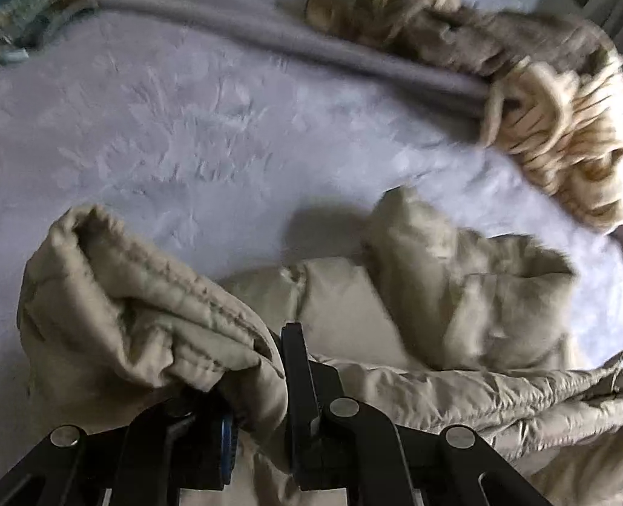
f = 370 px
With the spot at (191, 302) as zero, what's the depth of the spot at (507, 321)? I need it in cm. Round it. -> 19 cm
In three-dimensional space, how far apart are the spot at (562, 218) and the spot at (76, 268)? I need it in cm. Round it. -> 58 cm
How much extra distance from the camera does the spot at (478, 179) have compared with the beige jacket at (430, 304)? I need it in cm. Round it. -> 18 cm
